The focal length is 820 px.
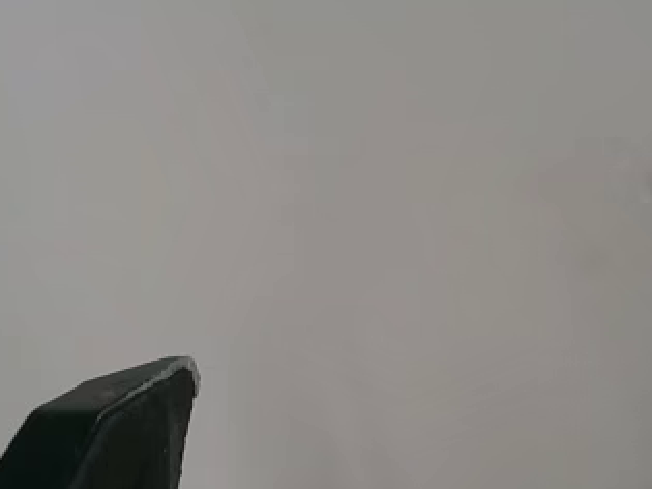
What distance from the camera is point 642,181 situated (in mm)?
214

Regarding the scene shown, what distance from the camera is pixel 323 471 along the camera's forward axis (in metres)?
0.183

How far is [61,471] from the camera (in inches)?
2.65

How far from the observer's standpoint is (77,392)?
0.083 meters

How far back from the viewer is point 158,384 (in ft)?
0.291

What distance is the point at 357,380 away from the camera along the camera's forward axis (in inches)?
7.65

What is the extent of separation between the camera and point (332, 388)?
0.194m

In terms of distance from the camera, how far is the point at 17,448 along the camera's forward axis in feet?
0.235

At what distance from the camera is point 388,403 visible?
0.624 ft
